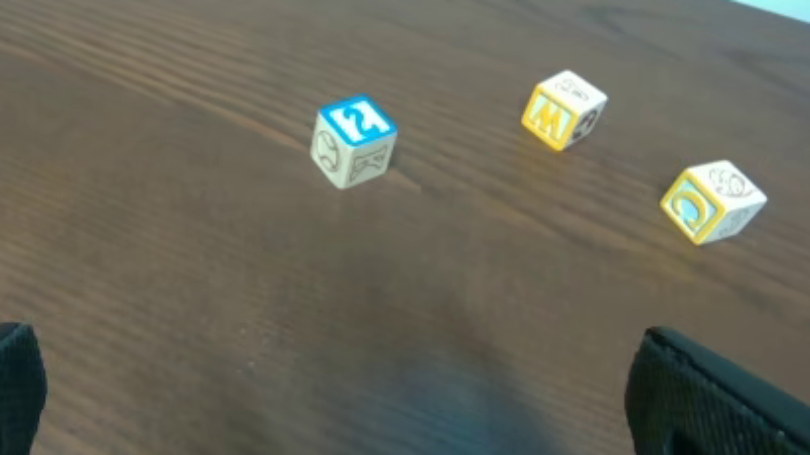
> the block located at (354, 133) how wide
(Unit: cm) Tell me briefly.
4.4 cm, roughly.
